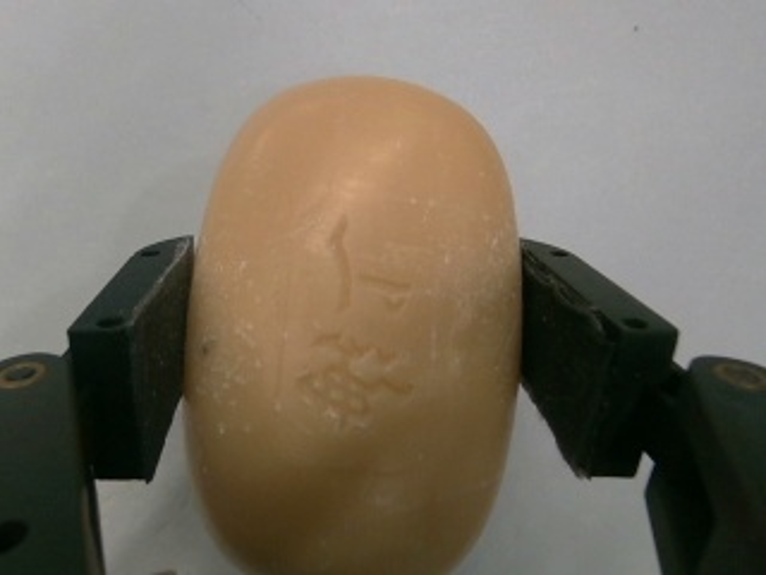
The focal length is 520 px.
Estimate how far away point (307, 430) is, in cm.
7.4
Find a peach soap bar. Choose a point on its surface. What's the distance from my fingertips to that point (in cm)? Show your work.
Where the fingertips would meet: pixel (339, 265), depth ≈ 10.8 cm
Peach soap bar: pixel (353, 346), depth ≈ 7.5 cm
Forward = object depth - fingertip depth = 7.5 - 10.8 = -3.3 cm
Right of the fingertips ≈ 0.1 cm
Down from the fingertips ≈ 1.3 cm
Total distance = √(forward² + right² + down²) = √((-3.3)² + 0.1² + 1.3²) = 3.5 cm
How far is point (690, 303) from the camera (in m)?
0.133
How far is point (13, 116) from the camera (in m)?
0.141
